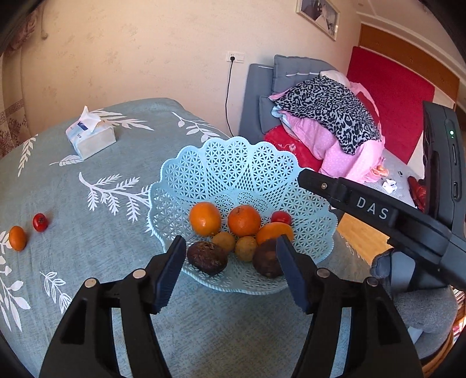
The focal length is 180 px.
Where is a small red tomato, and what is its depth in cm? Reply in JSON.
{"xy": [280, 215], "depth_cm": 21.5}
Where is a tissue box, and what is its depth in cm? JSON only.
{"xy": [89, 135], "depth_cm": 25.8}
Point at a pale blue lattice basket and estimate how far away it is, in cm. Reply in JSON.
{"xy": [229, 174], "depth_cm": 26.9}
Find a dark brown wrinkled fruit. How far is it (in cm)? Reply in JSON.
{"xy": [266, 263], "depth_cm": 15.1}
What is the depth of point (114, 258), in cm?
16.4
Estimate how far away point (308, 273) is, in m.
0.076
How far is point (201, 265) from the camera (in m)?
0.144
